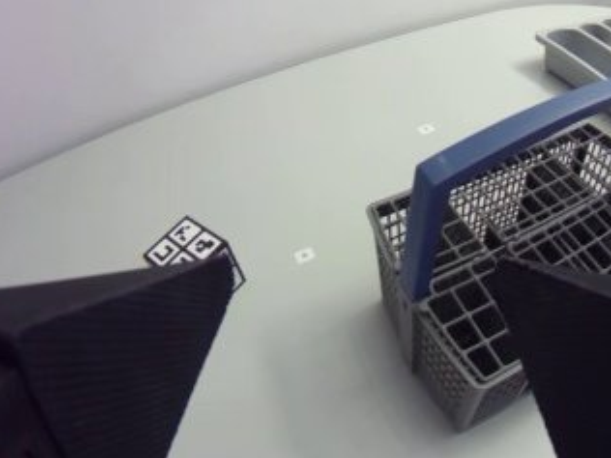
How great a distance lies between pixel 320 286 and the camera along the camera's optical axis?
40.7 cm

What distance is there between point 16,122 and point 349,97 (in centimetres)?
55.0

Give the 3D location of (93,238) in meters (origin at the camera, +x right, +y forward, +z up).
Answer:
(-0.264, 0.503, -0.020)

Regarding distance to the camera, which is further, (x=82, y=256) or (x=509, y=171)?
(x=82, y=256)

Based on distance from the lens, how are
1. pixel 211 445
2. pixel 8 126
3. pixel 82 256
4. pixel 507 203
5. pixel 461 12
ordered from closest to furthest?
pixel 507 203
pixel 211 445
pixel 82 256
pixel 8 126
pixel 461 12

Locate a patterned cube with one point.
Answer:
[192,250]

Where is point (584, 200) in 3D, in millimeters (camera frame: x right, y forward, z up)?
(192, 259, 14)

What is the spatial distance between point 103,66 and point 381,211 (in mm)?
530

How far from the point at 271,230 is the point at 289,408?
0.637 feet

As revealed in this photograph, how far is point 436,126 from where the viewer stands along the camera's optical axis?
20.89 inches

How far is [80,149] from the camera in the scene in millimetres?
646

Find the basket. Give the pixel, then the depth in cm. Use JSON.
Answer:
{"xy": [536, 229], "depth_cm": 25.5}

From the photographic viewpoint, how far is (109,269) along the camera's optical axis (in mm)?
466

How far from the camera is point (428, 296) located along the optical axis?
0.795 feet

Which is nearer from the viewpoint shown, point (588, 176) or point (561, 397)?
point (561, 397)

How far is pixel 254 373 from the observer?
360mm

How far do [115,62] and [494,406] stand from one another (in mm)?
659

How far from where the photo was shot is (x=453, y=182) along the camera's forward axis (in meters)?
0.184

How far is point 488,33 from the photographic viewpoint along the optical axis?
0.679m
